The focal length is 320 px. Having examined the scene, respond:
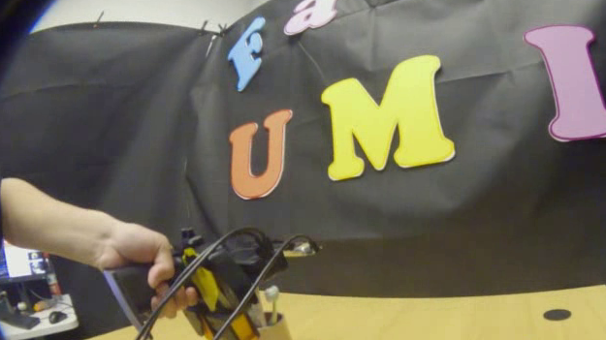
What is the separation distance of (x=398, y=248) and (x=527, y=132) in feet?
1.327

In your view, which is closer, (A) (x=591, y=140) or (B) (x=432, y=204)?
(A) (x=591, y=140)

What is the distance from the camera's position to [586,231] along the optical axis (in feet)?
1.279

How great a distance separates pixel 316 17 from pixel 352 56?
0.329 meters

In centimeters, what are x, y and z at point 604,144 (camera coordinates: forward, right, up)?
(37.3, 53.3, 8.5)

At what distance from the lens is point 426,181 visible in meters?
0.631

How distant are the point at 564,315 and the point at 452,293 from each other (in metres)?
0.272

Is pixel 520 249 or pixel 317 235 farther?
pixel 317 235

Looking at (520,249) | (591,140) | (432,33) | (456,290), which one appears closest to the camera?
(591,140)

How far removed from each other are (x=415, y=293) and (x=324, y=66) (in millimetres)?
785

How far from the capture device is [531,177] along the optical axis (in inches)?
18.54

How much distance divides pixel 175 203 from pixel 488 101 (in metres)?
1.284

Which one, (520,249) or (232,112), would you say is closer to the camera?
(520,249)

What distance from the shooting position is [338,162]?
816 mm

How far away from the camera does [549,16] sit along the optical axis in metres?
0.473

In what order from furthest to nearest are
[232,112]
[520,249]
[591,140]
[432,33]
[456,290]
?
1. [232,112]
2. [432,33]
3. [456,290]
4. [520,249]
5. [591,140]

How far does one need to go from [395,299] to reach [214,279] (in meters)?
0.497

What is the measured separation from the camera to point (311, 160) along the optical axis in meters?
0.887

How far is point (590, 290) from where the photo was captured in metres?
0.361

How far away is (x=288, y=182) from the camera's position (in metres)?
0.938

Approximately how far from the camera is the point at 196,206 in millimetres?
1338

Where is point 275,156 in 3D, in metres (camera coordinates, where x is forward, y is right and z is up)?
(1.004, -0.089, 0.050)

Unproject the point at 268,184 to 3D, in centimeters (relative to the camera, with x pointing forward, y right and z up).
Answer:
(100.7, -11.4, -4.9)
